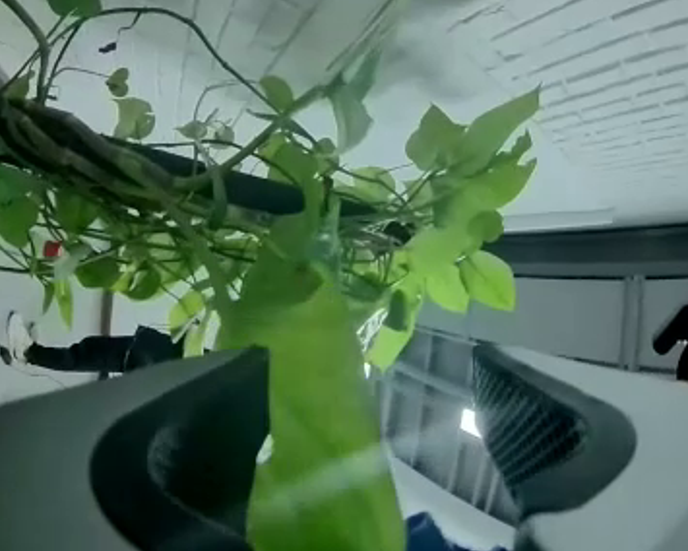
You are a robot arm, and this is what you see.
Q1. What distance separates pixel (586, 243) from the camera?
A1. 74.8 in.

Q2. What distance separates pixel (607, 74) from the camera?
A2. 14.3 in.

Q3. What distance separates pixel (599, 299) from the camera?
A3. 62.3 in.

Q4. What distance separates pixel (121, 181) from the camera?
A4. 12.6 in.

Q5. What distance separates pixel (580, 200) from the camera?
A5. 46.1 in.

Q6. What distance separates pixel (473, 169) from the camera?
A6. 15.8 in.

